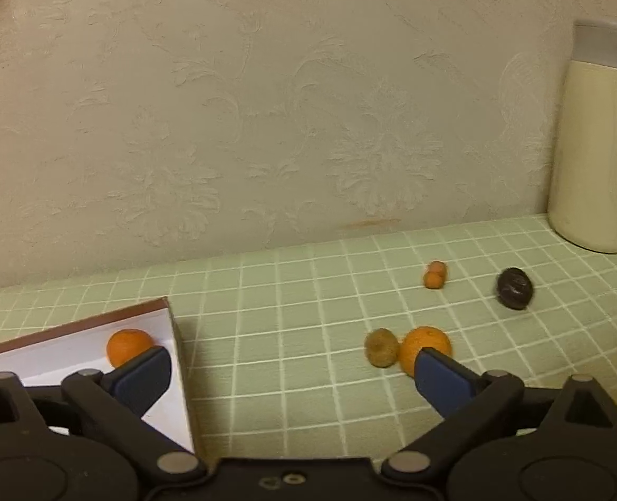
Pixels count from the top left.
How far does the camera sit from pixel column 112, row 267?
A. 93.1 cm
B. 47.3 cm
B

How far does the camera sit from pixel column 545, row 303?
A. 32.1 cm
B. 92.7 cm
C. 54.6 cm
A

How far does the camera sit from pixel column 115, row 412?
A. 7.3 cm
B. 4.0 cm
A

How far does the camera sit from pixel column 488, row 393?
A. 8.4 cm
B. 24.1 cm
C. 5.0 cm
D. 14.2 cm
A

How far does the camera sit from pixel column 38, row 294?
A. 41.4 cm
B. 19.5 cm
A

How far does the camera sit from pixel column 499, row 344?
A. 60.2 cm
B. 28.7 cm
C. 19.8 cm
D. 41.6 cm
B

